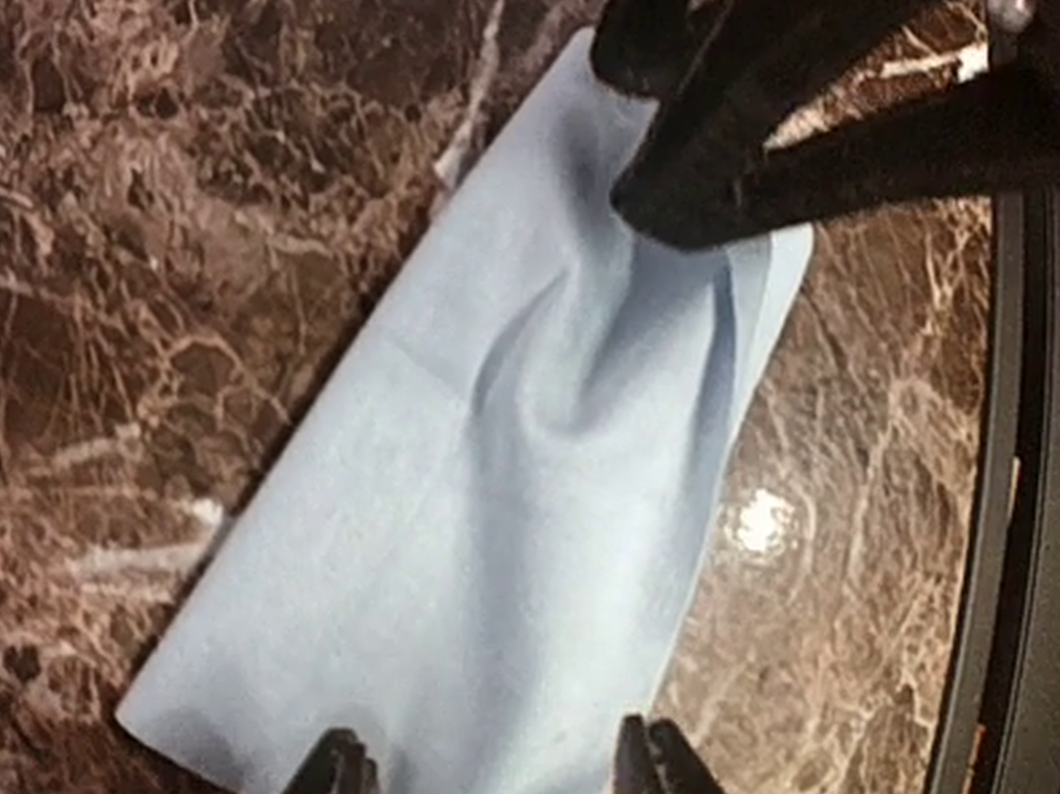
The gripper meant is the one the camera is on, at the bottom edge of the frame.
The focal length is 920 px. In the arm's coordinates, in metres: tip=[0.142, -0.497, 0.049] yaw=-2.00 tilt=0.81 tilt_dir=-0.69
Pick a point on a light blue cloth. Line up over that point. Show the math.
Light blue cloth: at (457, 572)
Going straight down, the gripper lands at: (440, 727)
Error right in the picture ≈ 0.003 m
Error up in the picture ≈ 0.023 m
Picture right, in the arm's axes = (cos(yaw), sin(yaw)) = (cos(-2.00), sin(-2.00)) = (-0.416, -0.909)
Picture up, in the arm's axes = (-sin(yaw), cos(yaw)) = (0.909, -0.416)
Move = error right × picture right + error up × picture up = 0.003 × (-0.416, -0.909) + 0.023 × (0.909, -0.416) = (0.020, -0.012) m
New position = tip + move = (0.142, -0.497) + (0.020, -0.012) = (0.162, -0.509) m
Distance to move = √(0.020² + (-0.012)²) = 0.023 m
Lined up before moving (within 0.02 m)? 0.023 ≥ 0.02, so no
